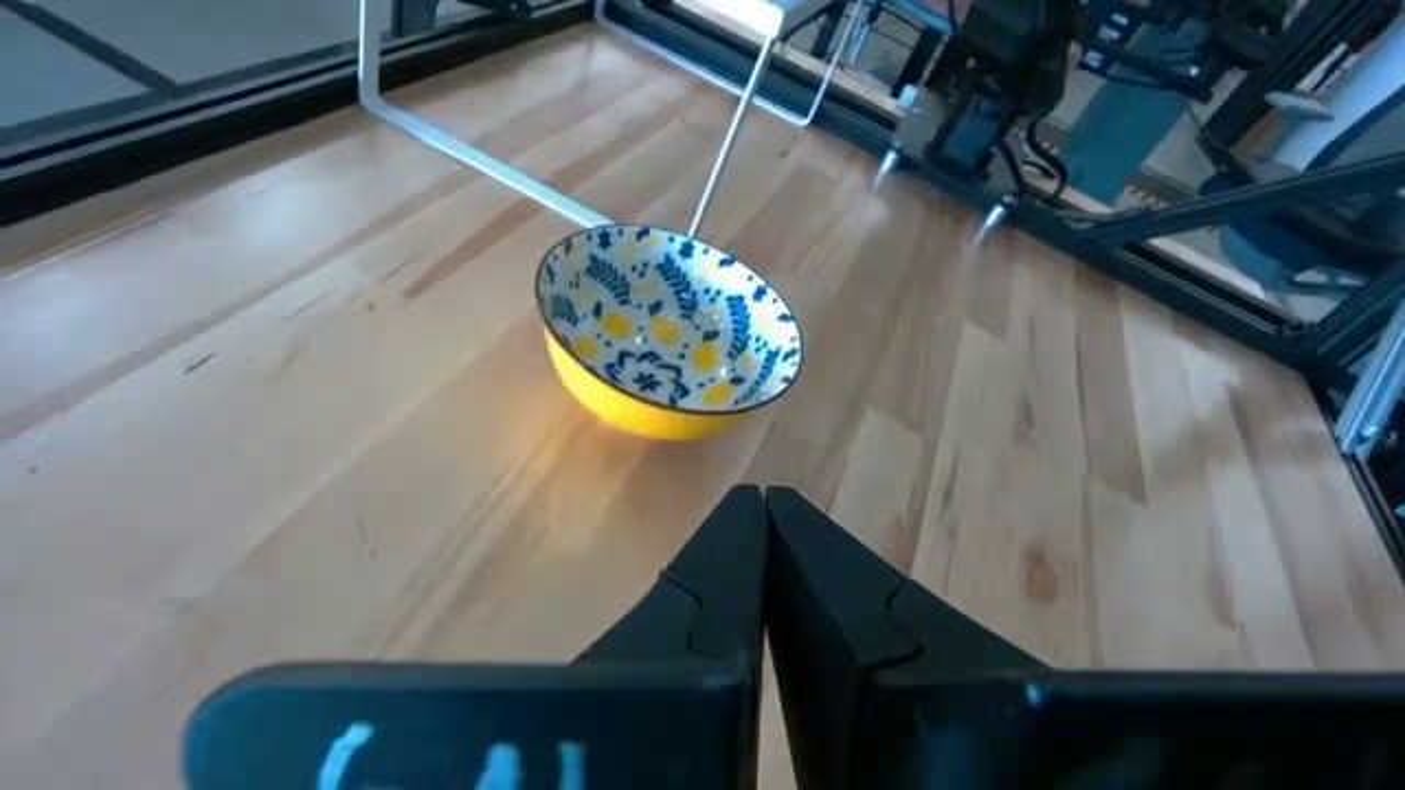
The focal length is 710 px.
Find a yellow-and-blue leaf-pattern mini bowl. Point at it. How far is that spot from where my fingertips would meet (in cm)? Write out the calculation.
Where the fingertips would meet: at (773, 526), depth ~ 11.0 cm
Yellow-and-blue leaf-pattern mini bowl: at (675, 347), depth ~ 35.9 cm
Ahead = object depth - fingertip depth = 35.9 - 11.0 = 24.9 cm
Right of the fingertips ~ -2.6 cm
Down from the fingertips ~ -4.6 cm
Total distance = sqrt(ahead**2 + right**2 + down**2) = sqrt(24.9**2 + (-2.6)**2 + (-4.6)**2) = 25.5 cm
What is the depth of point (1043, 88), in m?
0.590
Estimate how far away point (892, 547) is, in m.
0.330
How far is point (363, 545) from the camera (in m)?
0.249
